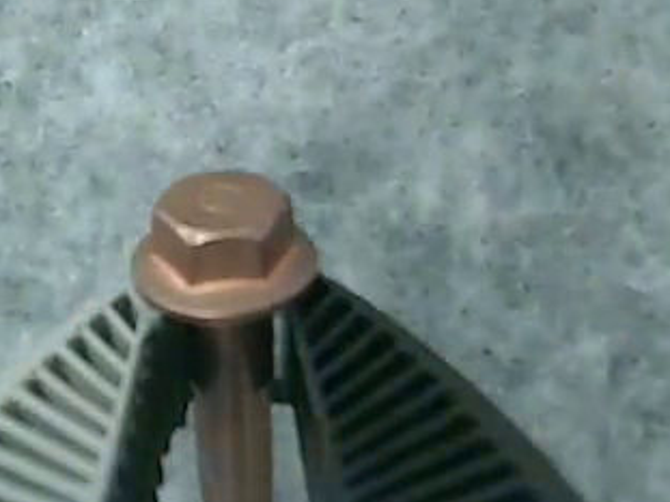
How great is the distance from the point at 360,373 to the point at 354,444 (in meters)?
0.011

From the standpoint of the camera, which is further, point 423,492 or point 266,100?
point 266,100

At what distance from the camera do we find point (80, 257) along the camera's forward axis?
0.149 meters

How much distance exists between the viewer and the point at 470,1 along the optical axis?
0.159 m

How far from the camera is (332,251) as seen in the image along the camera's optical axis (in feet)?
0.497

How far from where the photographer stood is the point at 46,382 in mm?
103

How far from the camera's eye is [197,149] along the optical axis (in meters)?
0.152

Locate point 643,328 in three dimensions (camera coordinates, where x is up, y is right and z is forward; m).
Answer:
(-0.012, 0.048, 0.155)

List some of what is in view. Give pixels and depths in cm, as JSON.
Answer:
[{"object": "copper bolt", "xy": [231, 378], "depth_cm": 12.1}]

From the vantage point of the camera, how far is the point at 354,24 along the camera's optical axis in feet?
0.513

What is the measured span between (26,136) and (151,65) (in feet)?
0.074

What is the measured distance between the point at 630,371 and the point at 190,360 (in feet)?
0.234

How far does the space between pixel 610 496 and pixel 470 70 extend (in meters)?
0.069

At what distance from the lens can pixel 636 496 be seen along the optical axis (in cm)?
15.1

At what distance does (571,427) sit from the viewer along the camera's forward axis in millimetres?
152

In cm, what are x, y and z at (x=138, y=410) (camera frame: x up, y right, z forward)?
(-1.7, -2.1, 10.3)

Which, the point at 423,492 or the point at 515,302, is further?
the point at 515,302
